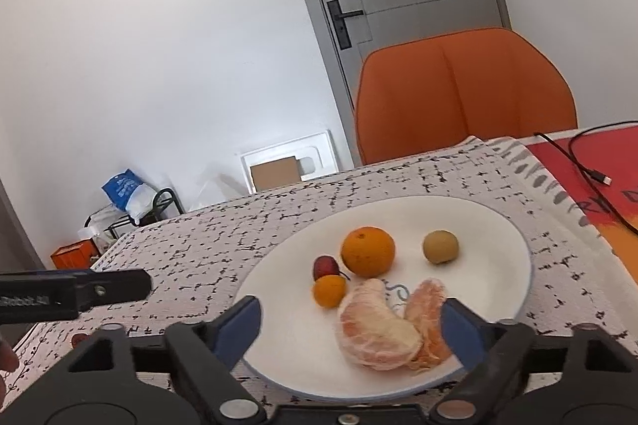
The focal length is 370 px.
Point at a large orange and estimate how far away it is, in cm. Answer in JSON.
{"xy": [368, 251], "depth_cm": 27.5}
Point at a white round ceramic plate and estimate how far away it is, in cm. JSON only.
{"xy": [497, 219], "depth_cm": 25.3}
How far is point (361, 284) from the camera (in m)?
0.262
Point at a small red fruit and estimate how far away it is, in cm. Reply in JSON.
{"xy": [326, 267], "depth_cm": 28.6}
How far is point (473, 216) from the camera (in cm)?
27.2
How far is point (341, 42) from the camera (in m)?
1.529
